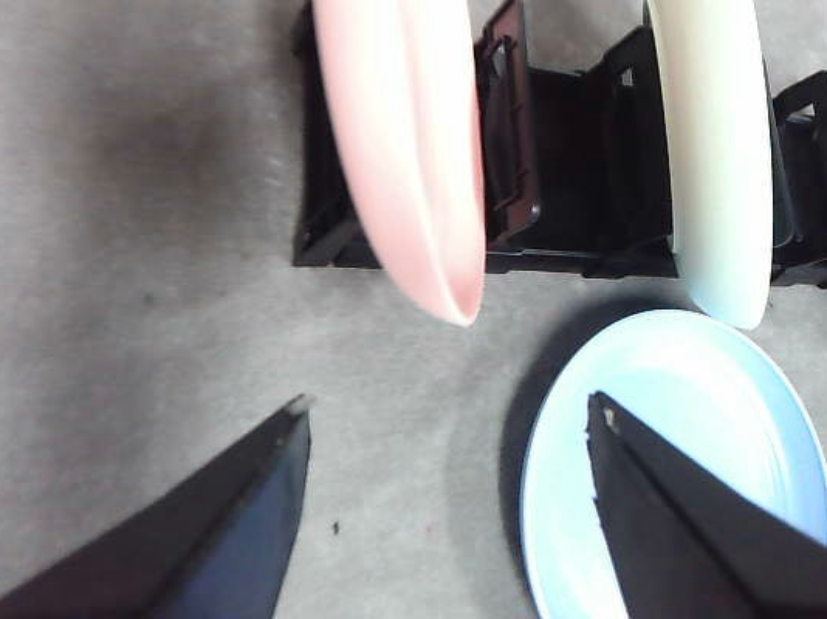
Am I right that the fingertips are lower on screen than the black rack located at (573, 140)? Yes.
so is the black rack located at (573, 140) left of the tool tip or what No.
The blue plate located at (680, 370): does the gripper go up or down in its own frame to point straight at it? Down.
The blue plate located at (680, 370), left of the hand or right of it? Right.
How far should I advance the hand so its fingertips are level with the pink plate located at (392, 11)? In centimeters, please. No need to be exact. 9 cm.
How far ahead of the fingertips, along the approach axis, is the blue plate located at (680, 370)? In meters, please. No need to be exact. 0.24 m.
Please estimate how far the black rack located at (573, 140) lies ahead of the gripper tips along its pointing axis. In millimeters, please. 292 mm.
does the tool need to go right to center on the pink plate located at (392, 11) No.
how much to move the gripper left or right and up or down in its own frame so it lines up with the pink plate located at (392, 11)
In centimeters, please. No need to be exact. Left by 2 cm / up by 6 cm.
